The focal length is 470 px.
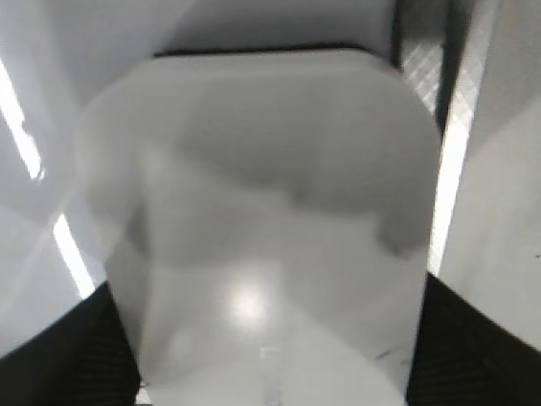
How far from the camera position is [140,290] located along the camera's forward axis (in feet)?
0.311

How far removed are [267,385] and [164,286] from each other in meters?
0.036

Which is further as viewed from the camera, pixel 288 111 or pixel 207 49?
pixel 207 49

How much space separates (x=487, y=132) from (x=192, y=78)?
7.6 centimetres

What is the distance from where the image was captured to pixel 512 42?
99 millimetres

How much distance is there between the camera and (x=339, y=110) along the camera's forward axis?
7.4 centimetres

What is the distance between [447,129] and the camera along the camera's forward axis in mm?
111

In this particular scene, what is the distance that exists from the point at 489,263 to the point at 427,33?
0.079 m

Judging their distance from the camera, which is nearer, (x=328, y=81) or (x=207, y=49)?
(x=328, y=81)

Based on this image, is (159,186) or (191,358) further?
(191,358)

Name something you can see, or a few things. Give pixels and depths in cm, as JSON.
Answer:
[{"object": "eraser", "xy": [262, 230], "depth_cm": 8.6}]

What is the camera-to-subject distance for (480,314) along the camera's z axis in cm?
9.1

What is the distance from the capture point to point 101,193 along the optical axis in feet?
0.274

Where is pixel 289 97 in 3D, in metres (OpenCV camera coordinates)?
(0.003, -0.017, 0.074)

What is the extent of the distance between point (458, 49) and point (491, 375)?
0.212 feet

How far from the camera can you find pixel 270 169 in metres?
0.080

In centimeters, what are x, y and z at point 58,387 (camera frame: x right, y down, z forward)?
(-3.2, 2.8, 7.2)

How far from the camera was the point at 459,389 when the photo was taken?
82mm
